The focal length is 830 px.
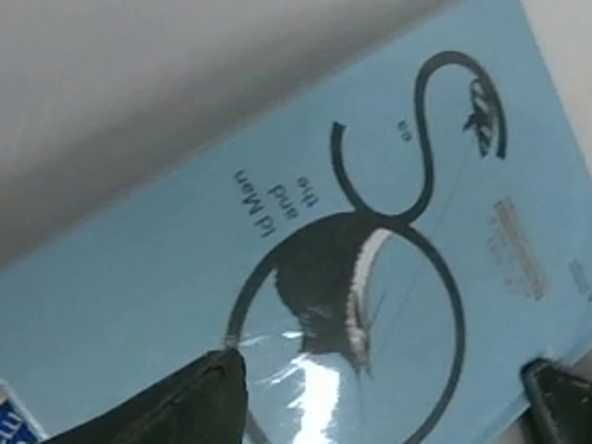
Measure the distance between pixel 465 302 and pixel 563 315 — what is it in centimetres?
5.0

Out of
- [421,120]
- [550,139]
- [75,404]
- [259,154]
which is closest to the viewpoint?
[75,404]

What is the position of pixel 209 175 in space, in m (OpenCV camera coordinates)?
(-0.025, -0.014, 0.255)

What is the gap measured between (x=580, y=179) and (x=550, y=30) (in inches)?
2.78

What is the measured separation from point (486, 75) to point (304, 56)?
0.07m

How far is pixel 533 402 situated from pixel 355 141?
12.6cm

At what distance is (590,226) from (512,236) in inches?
1.65

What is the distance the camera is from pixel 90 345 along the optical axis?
0.792 ft

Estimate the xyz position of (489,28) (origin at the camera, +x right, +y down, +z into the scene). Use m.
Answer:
(0.070, -0.070, 0.295)

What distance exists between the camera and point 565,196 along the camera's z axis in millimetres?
317

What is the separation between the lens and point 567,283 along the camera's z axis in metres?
0.32

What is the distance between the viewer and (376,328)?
28.4 centimetres

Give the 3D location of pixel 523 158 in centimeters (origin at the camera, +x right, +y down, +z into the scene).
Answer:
(8.6, -2.4, 30.6)

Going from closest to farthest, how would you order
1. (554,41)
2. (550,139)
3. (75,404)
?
(75,404) → (550,139) → (554,41)

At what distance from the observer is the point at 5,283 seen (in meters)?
0.23

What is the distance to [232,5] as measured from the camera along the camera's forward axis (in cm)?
28.2

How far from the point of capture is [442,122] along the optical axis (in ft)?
0.95

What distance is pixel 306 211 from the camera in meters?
0.27

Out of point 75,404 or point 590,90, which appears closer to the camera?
point 75,404

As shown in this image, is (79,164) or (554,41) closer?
(79,164)

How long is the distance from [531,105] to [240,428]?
8.04 inches

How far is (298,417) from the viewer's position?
0.27 m

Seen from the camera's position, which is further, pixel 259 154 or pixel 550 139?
pixel 550 139
